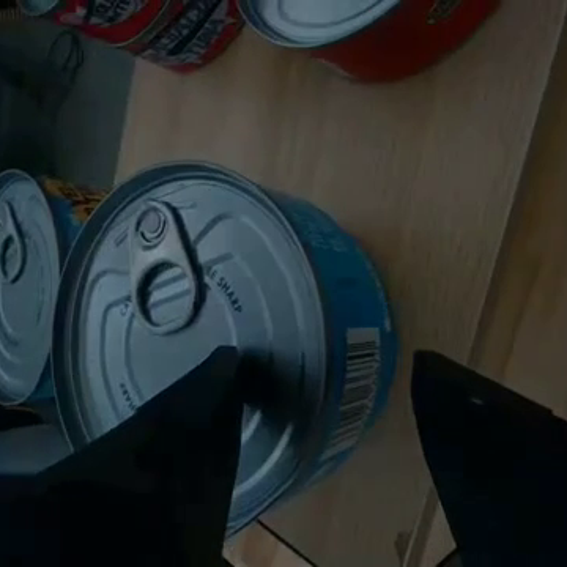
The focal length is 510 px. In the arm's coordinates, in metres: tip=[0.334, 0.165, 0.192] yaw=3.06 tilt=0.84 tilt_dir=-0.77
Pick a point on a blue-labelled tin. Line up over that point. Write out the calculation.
Blue-labelled tin: at (216, 329)
Going straight down, the gripper lands at: (337, 376)
Error right in the picture ~ -0.025 m
Error up in the picture ~ 0.011 m
Picture right, in the arm's axes = (cos(yaw), sin(yaw)) = (cos(3.06), sin(3.06)) = (-0.997, 0.082)
Picture up, in the arm's axes = (-sin(yaw), cos(yaw)) = (-0.082, -0.997)
Move = error right * picture right + error up * picture up = -0.025 * (-0.997, 0.082) + 0.011 * (-0.082, -0.997) = (0.024, -0.013) m
New position = tip + move = (0.334, 0.165) + (0.024, -0.013) = (0.358, 0.152) m
Distance to move = sqrt(0.024**2 + (-0.013)**2) = 0.027 m
Lined up to begin with (within 0.02 m)? 0.027 >= 0.02, so no
